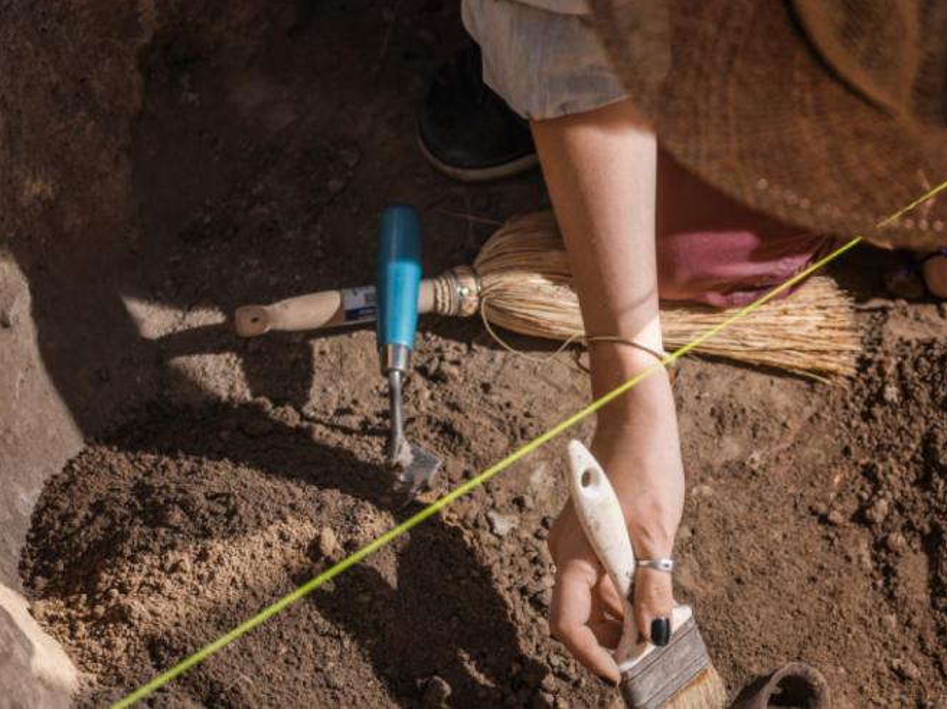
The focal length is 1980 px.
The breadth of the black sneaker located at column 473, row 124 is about 0.3 ft.
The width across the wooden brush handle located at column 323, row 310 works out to 0.1 ft.
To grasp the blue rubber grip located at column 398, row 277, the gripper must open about 0.1 ft.
